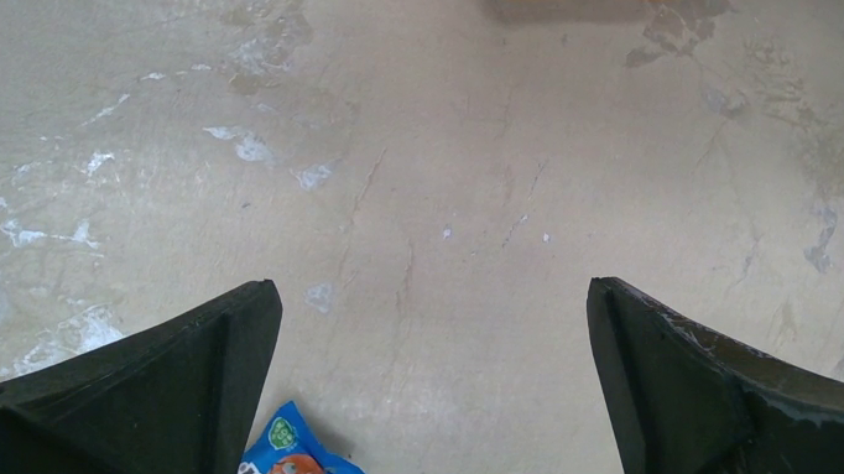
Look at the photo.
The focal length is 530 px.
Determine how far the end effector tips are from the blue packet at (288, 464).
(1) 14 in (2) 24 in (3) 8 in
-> 3
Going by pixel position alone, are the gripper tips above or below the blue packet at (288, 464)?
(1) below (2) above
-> 2
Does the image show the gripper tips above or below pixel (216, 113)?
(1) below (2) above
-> 1
